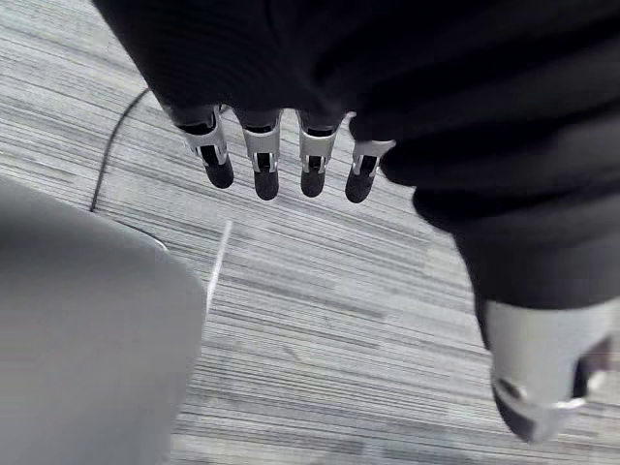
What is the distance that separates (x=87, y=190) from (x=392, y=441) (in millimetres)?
831

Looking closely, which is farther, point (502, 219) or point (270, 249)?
point (270, 249)

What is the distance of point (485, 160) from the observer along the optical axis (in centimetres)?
5.6

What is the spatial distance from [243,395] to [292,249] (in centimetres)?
31.3

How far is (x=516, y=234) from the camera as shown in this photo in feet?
0.234

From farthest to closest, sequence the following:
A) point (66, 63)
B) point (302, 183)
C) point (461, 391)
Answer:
point (461, 391)
point (66, 63)
point (302, 183)

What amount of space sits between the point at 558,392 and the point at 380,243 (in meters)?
0.600

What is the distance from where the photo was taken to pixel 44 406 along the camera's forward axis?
0.143 m

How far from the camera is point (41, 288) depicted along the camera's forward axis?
0.150m

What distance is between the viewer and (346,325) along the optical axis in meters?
0.666

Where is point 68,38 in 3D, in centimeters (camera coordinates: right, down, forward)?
(-46.4, -37.7, 53.4)

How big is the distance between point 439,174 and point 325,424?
70.9cm

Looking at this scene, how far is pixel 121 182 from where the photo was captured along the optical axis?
21.74 inches

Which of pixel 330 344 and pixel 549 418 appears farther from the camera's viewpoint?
pixel 330 344

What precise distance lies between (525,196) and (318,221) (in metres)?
0.597

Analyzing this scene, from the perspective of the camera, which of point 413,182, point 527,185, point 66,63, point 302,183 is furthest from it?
point 66,63

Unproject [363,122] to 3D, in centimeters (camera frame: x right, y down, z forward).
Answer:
(1.1, -2.9, 7.0)

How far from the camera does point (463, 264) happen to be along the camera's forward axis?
2.496ft

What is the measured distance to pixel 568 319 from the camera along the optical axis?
0.081m

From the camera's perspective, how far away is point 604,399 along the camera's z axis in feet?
2.922

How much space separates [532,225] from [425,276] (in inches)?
27.74

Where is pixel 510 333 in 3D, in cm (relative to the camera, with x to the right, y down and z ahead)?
(6.1, 2.9, 9.4)
